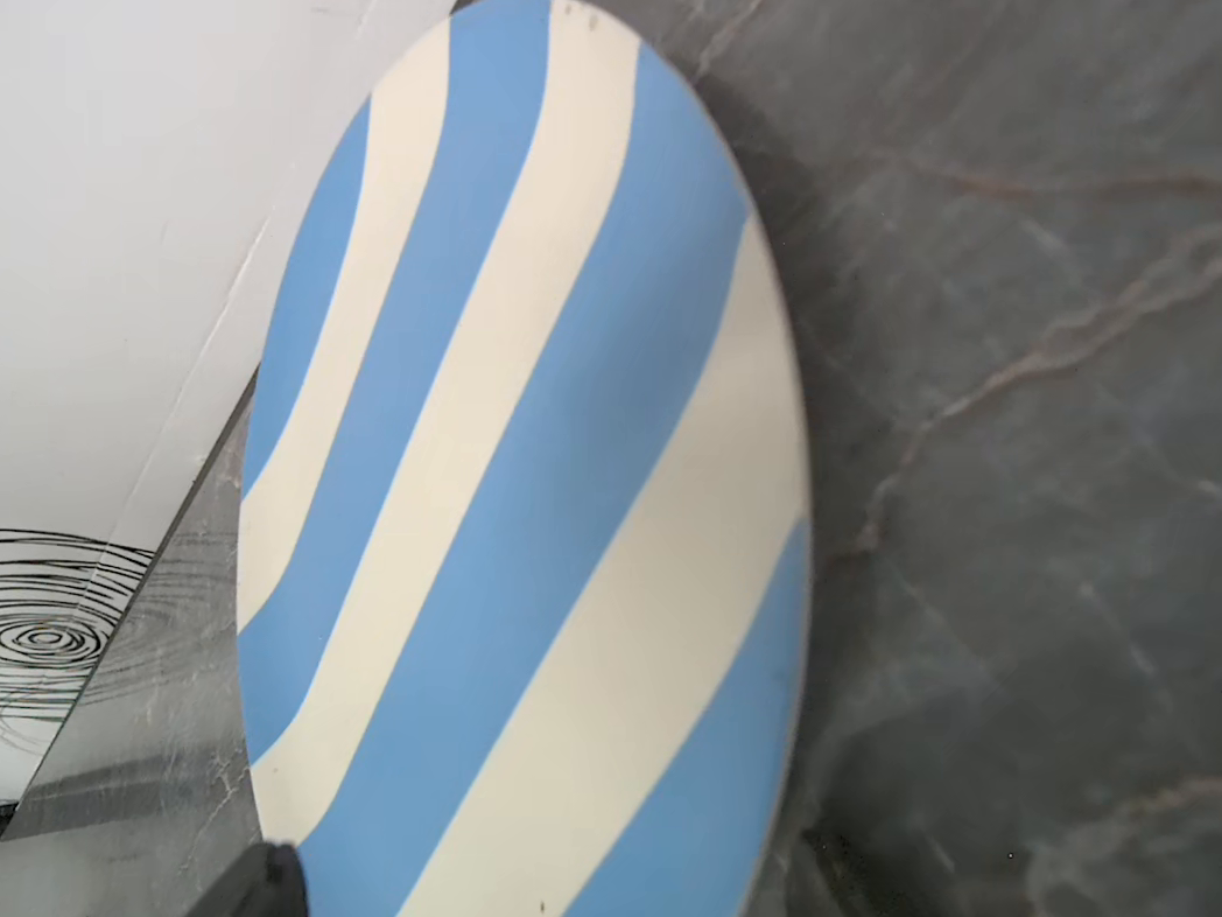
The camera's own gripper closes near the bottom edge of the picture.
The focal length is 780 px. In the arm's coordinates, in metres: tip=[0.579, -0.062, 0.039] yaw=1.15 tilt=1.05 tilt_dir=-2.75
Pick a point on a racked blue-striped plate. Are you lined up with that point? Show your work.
Racked blue-striped plate: pixel (527, 543)
Going straight down, the gripper lands at: (660, 848)
Offset right in the image ≈ -0.033 m
Offset up in the image ≈ 0.039 m
Image right, in the arm's axes = (cos(yaw), sin(yaw)) = (cos(1.15), sin(1.15)) = (0.408, 0.913)
Image up, in the arm's axes = (-sin(yaw), cos(yaw)) = (-0.913, 0.408)
Move = offset right × image right + offset up × image up = -0.033 × (0.408, 0.913) + 0.039 × (-0.913, 0.408) = (-0.049, -0.014) m
Goal = tip + move = (0.579, -0.062) + (-0.049, -0.014) = (0.530, -0.076) m
Distance to move = √((-0.049)² + (-0.014)²) = 0.051 m
Lined up (within 0.02 m)? 0.051 ≥ 0.02, so no
